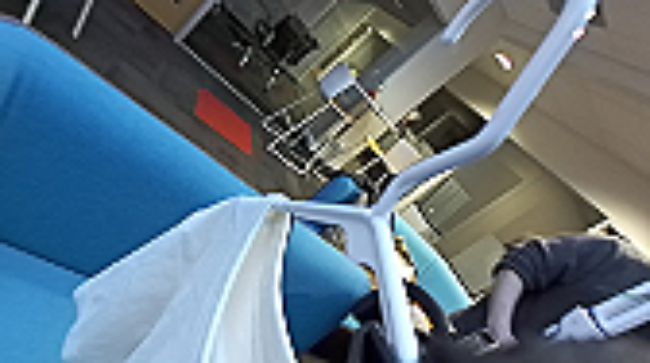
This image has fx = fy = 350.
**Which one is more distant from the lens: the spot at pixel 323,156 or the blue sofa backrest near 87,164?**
My answer is the spot at pixel 323,156.

